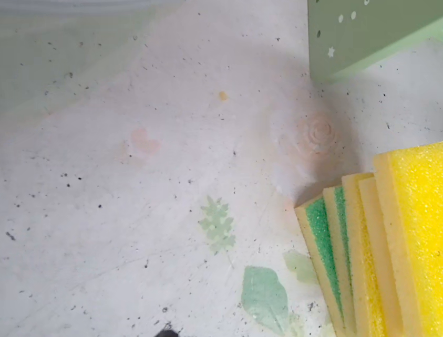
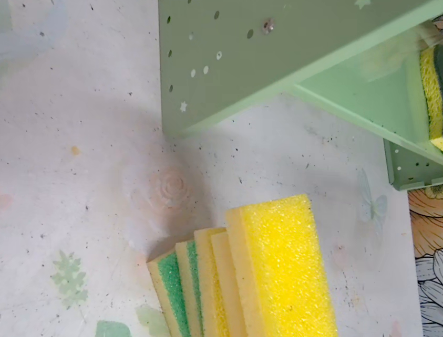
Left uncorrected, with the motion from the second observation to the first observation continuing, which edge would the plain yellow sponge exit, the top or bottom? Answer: Top
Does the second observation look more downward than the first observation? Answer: No
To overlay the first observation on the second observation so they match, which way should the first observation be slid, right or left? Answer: Left
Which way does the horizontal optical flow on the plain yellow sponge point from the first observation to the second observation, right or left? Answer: Left
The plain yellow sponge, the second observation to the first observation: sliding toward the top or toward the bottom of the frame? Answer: Toward the top
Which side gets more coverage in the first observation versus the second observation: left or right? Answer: Left
